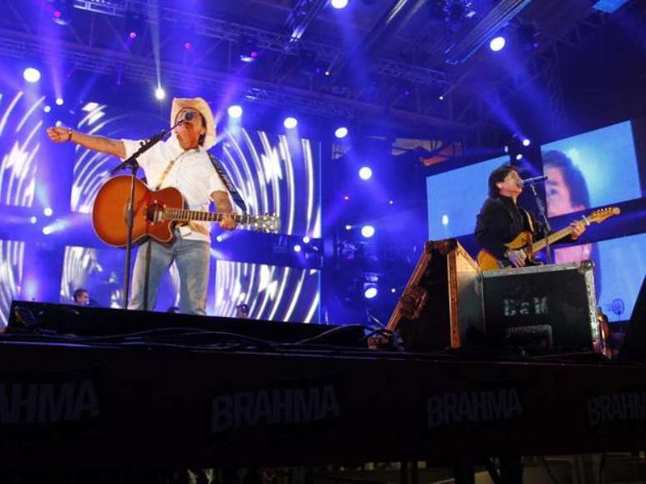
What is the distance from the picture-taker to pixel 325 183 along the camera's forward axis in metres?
11.9

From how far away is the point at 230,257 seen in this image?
1066 cm

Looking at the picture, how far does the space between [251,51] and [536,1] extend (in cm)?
460

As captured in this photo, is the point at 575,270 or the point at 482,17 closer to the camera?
the point at 575,270

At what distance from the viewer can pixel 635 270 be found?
8.57 meters

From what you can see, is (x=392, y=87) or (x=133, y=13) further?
(x=392, y=87)

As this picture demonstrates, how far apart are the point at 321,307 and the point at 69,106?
5.69 meters

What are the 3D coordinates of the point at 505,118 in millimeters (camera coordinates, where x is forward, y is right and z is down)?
(11534, 3564, -2411)

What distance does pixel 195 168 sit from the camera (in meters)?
4.91

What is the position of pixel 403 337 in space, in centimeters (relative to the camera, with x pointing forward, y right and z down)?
(289, 39, 47)

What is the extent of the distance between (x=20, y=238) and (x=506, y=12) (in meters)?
7.98

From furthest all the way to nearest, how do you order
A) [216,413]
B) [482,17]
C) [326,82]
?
[326,82], [482,17], [216,413]

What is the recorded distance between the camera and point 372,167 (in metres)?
12.6

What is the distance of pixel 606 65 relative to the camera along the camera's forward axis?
9.71 metres

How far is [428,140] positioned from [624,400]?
12768 mm

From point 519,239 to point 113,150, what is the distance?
3.65 metres

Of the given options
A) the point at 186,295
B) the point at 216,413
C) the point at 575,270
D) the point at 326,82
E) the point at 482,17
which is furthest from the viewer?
the point at 326,82

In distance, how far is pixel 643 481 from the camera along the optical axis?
3265mm

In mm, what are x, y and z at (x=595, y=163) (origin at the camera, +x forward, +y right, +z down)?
(9362, 4326, -1254)

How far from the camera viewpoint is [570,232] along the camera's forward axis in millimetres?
5818

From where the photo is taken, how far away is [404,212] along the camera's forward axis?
42.3ft

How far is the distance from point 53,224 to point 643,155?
29.7ft

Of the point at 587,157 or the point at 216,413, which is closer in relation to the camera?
the point at 216,413
